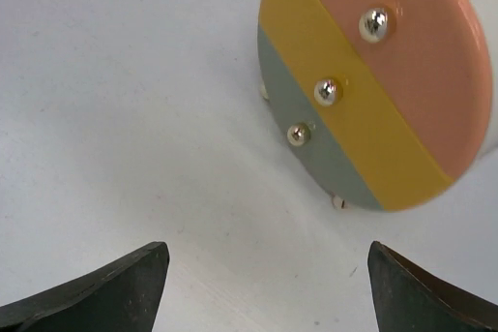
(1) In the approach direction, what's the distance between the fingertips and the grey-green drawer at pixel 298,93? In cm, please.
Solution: 21.2 centimeters
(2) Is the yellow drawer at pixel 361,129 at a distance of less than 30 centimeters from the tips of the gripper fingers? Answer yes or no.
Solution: yes
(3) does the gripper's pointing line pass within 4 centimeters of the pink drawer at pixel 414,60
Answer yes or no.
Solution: no
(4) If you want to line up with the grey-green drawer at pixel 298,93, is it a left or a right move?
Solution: right
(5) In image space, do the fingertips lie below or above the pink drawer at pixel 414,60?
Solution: below
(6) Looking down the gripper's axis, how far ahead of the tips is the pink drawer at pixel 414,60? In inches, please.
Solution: 5.4 inches
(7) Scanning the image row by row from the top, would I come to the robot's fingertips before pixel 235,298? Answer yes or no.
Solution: yes
